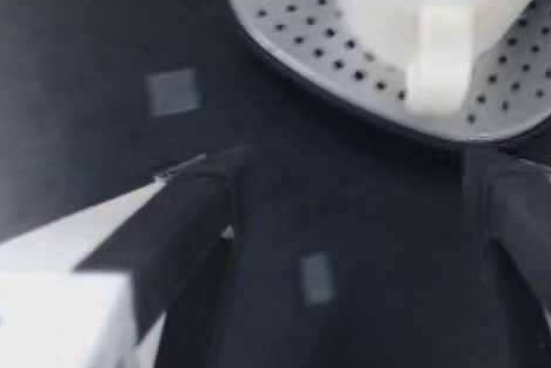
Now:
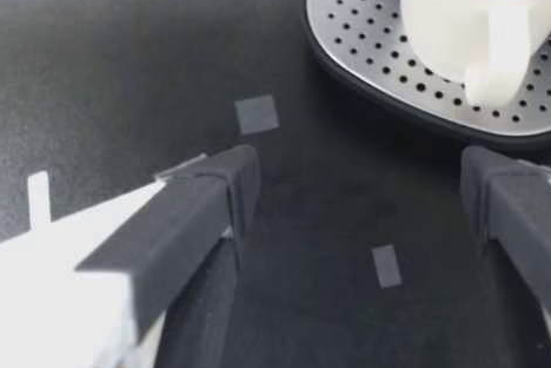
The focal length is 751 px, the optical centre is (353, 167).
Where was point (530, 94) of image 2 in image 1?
[491, 89]
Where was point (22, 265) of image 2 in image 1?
on the gripper
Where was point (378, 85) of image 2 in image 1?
[307, 72]
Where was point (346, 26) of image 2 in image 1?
out of view
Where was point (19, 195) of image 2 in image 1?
out of view
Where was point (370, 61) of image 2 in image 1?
[300, 42]
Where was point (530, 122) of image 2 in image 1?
[489, 122]
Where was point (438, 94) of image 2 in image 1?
[379, 86]
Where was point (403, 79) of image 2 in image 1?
[338, 65]
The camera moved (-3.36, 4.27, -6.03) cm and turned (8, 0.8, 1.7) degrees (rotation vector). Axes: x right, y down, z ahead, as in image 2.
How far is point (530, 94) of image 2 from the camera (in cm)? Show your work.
Match in image 1: (491, 89)
Lens distortion: small
With the camera's turn undone = (491, 89) rotated by (-8, -0.8, -1.7) degrees = (479, 190)
Parallax in y = 190 - 94 = 96 px
Pixels from centre = 190 - 167 = 23 px
Depth = (focal length * move down - pixels from centre * move ahead) / parallax = (751 * 4.27 - 23 * (-6.03)) / 96 = (3206.77 - (-138.69)) / 96 = 3345.46 / 96 = 34.8 cm
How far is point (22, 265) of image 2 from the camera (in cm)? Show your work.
Match in image 1: it moves with the camera, so can't triangulate
Depth: about 7.3 cm
